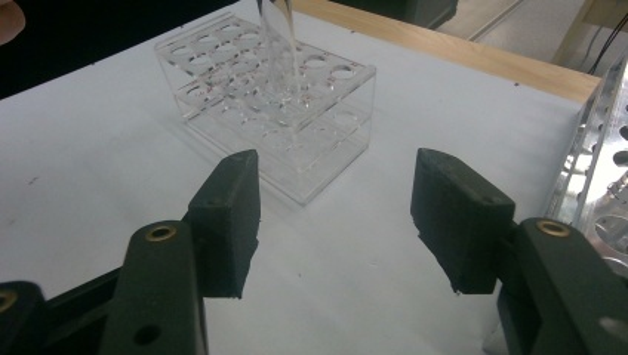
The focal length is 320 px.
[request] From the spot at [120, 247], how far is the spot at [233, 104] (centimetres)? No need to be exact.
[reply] 12 cm
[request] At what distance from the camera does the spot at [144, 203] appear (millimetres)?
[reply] 239 mm
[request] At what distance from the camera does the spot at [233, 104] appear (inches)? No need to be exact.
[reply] 9 in
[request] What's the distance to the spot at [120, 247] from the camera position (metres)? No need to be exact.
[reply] 0.22 m
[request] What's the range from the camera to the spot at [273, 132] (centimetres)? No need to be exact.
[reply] 21 cm
